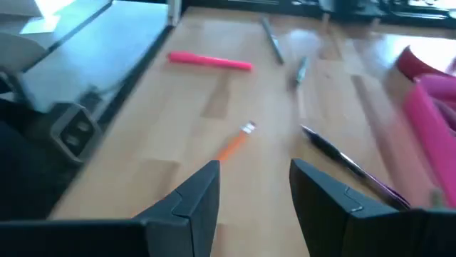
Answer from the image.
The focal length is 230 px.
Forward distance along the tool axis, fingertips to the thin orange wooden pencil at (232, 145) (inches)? I'd say 5.2 inches.
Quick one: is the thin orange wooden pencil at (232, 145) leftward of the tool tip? Yes.
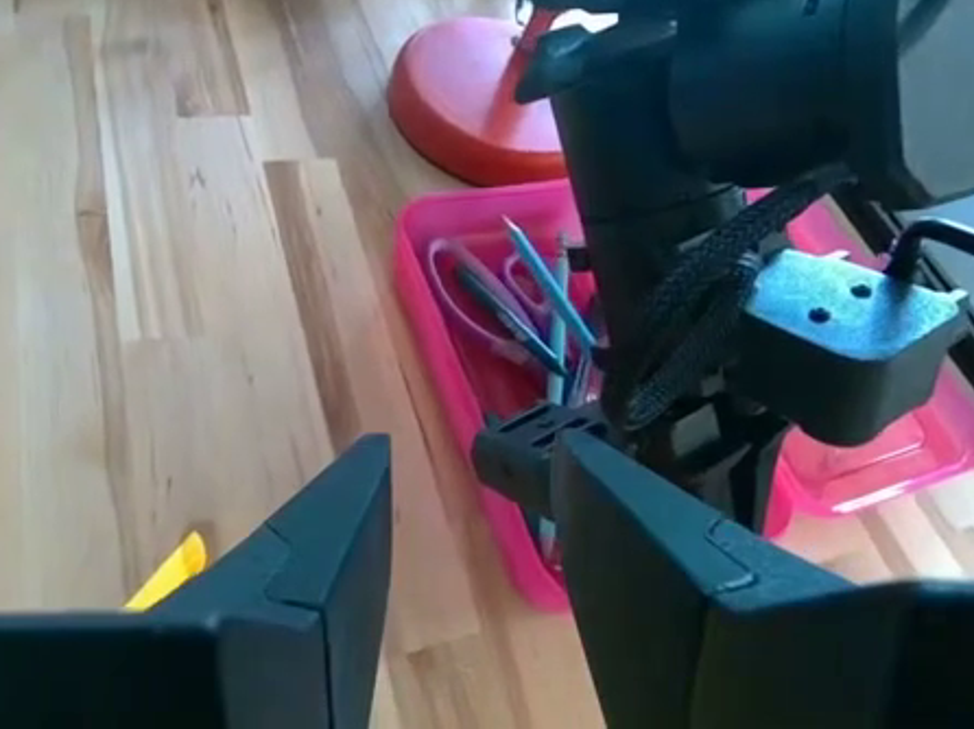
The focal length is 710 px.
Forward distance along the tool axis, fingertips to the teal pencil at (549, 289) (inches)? I'd say 10.2 inches.
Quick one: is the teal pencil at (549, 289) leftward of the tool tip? No.
